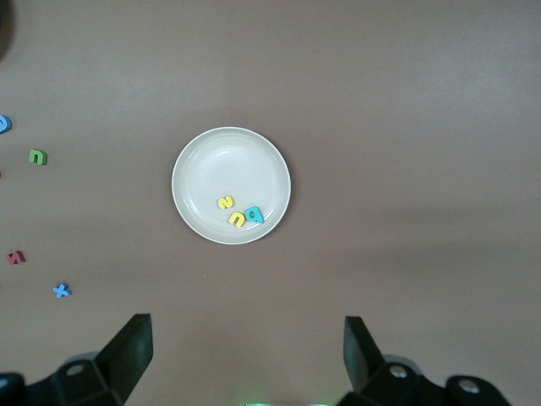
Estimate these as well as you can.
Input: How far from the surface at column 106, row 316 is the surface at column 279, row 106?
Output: 0.517 m
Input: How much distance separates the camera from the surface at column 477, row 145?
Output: 0.540 m
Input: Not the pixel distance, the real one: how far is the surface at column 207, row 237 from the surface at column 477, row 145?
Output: 0.481 m
